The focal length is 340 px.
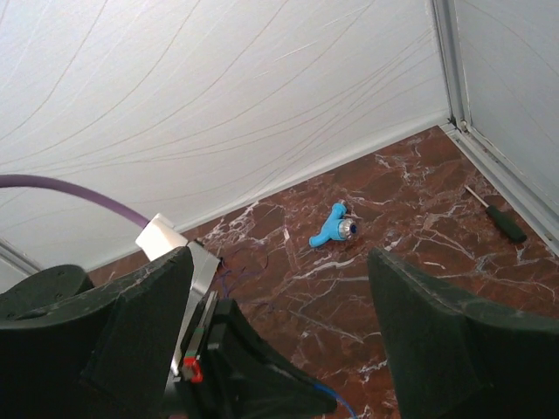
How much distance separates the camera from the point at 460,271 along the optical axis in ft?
1.552

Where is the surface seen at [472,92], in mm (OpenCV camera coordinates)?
(369, -232, 656)

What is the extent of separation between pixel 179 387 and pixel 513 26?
56.6 cm

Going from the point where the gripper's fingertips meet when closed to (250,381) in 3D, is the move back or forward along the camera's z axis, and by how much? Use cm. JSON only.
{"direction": "forward", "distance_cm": 9.7}

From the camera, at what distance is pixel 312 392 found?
0.869 ft

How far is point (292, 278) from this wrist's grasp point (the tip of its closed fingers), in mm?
470

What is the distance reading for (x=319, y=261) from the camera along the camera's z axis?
0.607m

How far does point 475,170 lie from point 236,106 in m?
0.471

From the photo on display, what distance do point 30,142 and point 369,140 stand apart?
0.745 m

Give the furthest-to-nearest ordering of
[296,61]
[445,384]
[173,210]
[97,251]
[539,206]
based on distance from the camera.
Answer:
[97,251] → [173,210] → [296,61] → [539,206] → [445,384]

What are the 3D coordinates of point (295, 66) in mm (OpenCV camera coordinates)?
(27, -284, 667)

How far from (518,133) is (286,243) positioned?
437 mm

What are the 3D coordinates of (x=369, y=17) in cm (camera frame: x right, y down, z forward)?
(15.9, -35.4, 61.8)

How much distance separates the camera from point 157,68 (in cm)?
65.1

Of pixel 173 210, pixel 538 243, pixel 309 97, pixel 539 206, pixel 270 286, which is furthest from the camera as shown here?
pixel 173 210

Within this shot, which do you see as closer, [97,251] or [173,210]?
[173,210]

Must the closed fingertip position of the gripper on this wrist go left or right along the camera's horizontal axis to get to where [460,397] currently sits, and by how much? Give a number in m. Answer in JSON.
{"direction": "right", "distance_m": 0.043}

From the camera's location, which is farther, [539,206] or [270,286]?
[270,286]

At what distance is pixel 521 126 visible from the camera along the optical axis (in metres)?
0.528

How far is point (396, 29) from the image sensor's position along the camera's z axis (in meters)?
0.635

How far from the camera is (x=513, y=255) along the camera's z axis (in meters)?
0.456

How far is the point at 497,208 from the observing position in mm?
516

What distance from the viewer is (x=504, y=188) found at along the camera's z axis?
0.540m

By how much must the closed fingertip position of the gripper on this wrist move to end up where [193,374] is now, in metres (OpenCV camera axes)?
(-0.051, 0.086, 0.068)

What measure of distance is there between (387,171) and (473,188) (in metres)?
0.172

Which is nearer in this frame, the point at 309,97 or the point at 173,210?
the point at 309,97

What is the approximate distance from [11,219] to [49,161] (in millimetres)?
240
